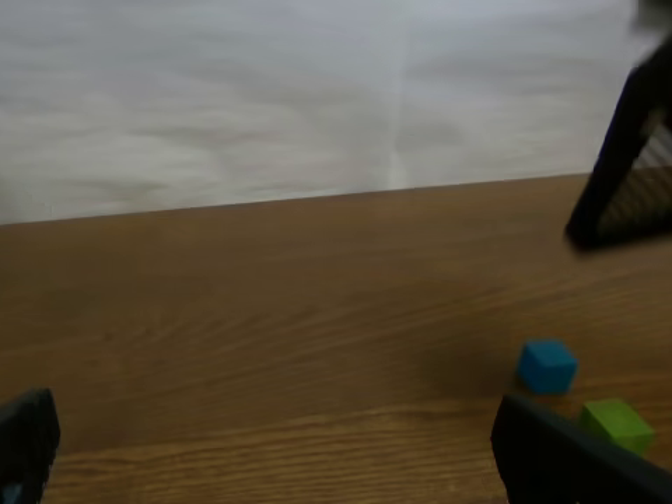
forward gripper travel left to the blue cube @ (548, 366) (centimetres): 18
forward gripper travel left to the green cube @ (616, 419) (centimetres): 14
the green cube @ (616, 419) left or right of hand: right
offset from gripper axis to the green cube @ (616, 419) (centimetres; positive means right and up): (20, -13)
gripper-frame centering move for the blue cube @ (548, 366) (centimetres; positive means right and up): (18, -13)
